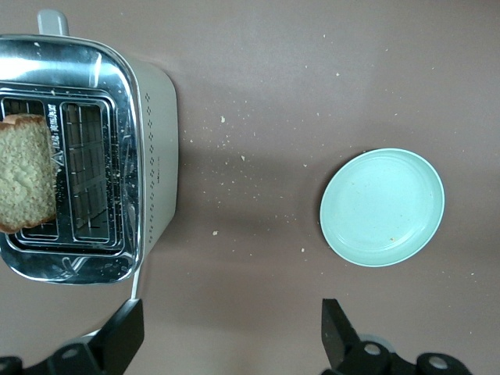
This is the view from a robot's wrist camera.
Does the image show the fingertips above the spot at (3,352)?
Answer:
Yes.
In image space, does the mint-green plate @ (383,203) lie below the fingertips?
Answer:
No.
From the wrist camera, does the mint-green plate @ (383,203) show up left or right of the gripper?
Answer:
Easy: right.
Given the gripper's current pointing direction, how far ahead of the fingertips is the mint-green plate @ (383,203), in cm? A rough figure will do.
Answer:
I'd say 33 centimetres.
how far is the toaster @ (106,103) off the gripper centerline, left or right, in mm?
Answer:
123 millimetres to the left.
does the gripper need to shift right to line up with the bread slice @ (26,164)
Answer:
no
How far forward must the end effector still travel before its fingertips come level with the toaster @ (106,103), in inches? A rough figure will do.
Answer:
Approx. 5 inches.
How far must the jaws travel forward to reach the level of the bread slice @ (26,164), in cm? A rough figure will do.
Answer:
12 centimetres along the approach axis.
